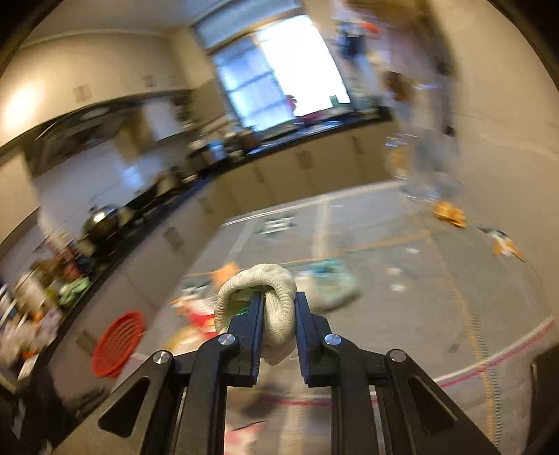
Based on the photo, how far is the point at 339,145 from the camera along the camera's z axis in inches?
52.63

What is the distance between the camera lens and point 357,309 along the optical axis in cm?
26.3

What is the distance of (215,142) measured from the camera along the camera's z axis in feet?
5.427

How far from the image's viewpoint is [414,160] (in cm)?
35.8

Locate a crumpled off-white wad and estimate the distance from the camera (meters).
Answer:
[259,280], 0.117 meters

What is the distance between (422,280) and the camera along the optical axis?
0.814ft

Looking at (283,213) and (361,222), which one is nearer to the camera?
(361,222)

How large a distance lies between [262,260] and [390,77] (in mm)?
990

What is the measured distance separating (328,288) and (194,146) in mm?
1795

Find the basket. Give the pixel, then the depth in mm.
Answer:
[119,345], 435 mm

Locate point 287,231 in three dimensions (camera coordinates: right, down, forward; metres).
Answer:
(0.028, -0.024, 0.511)

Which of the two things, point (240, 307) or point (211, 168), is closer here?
point (240, 307)

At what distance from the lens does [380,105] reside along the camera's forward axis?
4.063ft

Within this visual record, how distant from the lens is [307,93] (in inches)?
65.30

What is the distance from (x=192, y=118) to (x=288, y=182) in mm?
1367

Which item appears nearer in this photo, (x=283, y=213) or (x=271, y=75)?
(x=283, y=213)

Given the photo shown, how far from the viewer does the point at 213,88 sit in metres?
1.703

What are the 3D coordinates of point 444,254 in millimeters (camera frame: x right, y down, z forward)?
(265, 20, 259)

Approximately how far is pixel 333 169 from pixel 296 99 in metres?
0.890
